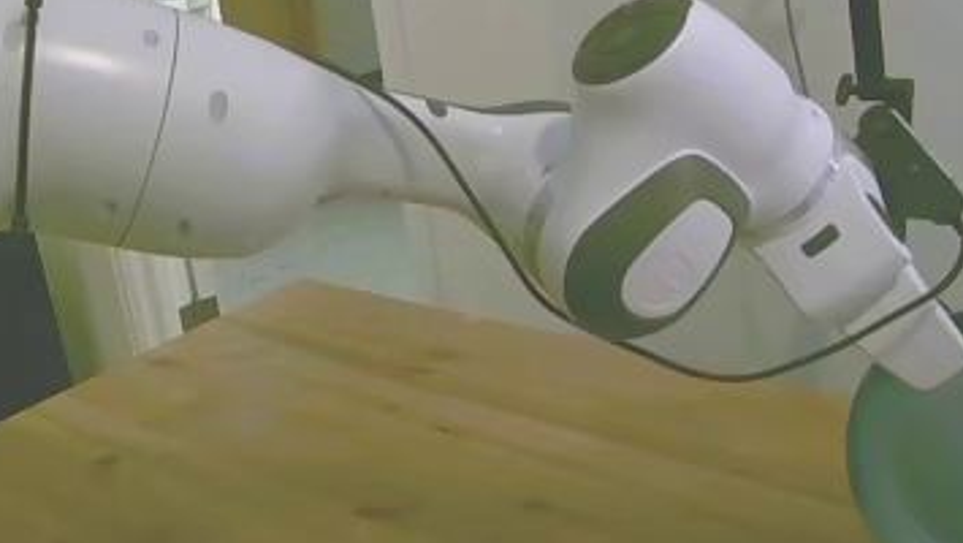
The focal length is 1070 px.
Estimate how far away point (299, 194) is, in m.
0.456
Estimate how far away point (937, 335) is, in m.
0.561
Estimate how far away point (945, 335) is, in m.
0.562
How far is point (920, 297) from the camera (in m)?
0.553
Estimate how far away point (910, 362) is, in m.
0.570
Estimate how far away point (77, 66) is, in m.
0.406
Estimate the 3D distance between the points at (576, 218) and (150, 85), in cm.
22.6
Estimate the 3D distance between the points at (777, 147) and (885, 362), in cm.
13.1
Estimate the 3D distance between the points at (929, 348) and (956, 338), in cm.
1.5
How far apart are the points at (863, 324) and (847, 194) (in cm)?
6.9
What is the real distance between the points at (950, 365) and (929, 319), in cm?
3.6
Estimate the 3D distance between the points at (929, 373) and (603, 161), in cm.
21.7
